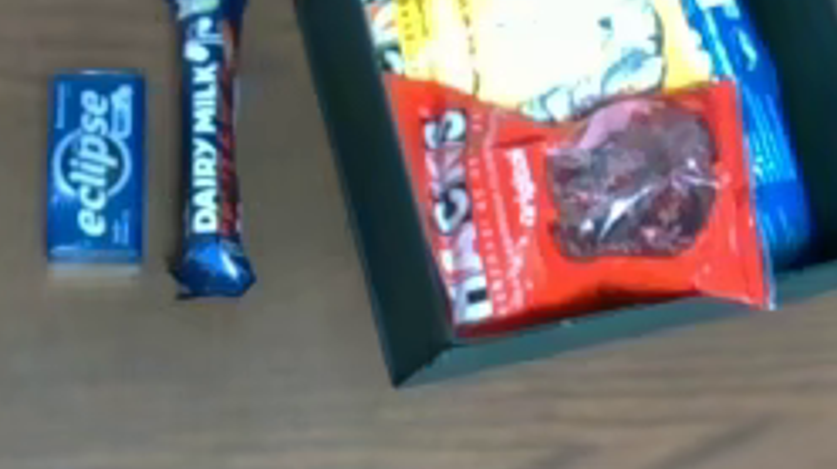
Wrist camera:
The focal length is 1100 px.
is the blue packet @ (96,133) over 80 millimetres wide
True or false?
False.

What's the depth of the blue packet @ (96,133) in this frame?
44.9 centimetres.

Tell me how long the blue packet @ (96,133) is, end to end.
8.1 centimetres.

